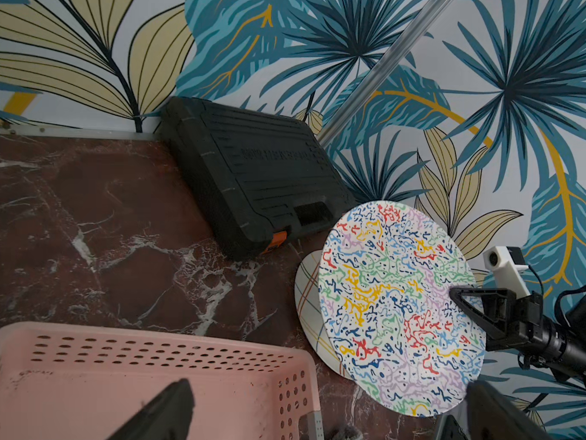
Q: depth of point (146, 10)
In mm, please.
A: approx. 399 millimetres
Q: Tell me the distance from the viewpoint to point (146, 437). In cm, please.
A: approx. 7.6 centimetres
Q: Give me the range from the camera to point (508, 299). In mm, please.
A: approx. 357 millimetres
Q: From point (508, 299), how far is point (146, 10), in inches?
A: approx. 23.5 inches
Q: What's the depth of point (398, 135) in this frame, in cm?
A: approx. 77.9 centimetres
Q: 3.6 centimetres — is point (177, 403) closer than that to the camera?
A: no
